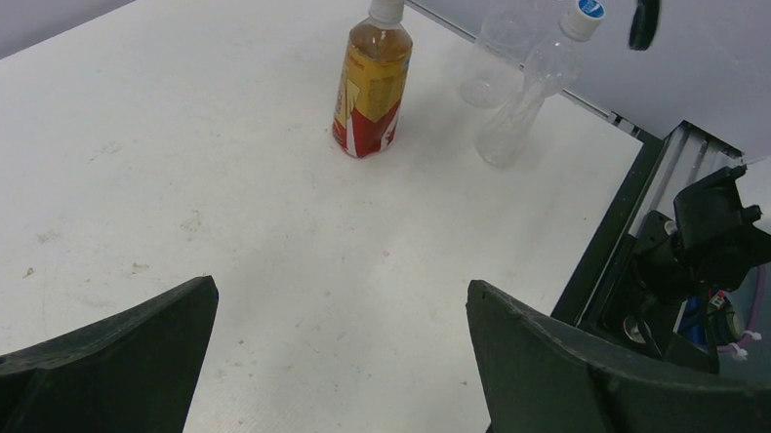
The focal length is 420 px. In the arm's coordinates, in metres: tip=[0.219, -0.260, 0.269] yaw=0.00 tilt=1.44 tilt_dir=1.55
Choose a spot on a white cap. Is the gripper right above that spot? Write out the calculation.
White cap: at (580, 22)
Going straight down, the gripper lands at: (305, 412)
Offset right in the image ≈ 0.212 m
Offset up in the image ≈ 0.300 m
Image right, in the arm's axes = (cos(yaw), sin(yaw)) = (cos(0.00), sin(0.00)) = (1.000, 0.000)
Image up, in the arm's axes = (-sin(yaw), cos(yaw)) = (0.000, 1.000)
Move = offset right · image right + offset up · image up = 0.212 · (1.000, 0.000) + 0.300 · (0.000, 1.000) = (0.212, 0.300) m
New position = tip + move = (0.219, -0.260) + (0.212, 0.300) = (0.431, 0.040) m
Distance to move = √(0.212² + 0.300²) = 0.367 m
Lined up (within 0.02 m)? 0.367 ≥ 0.02, so no
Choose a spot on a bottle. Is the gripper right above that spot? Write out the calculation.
Bottle: at (379, 50)
Going straight down, the gripper lands at: (305, 412)
Offset right in the image ≈ 0.040 m
Offset up in the image ≈ 0.300 m
Image right, in the arm's axes = (cos(yaw), sin(yaw)) = (cos(0.00), sin(0.00)) = (1.000, 0.000)
Image up, in the arm's axes = (-sin(yaw), cos(yaw)) = (0.000, 1.000)
Move = offset right · image right + offset up · image up = 0.040 · (1.000, 0.000) + 0.300 · (0.000, 1.000) = (0.040, 0.300) m
New position = tip + move = (0.219, -0.260) + (0.040, 0.300) = (0.259, 0.040) m
Distance to move = √(0.040² + 0.300²) = 0.303 m
Lined up (within 0.02 m)? 0.303 ≥ 0.02, so no
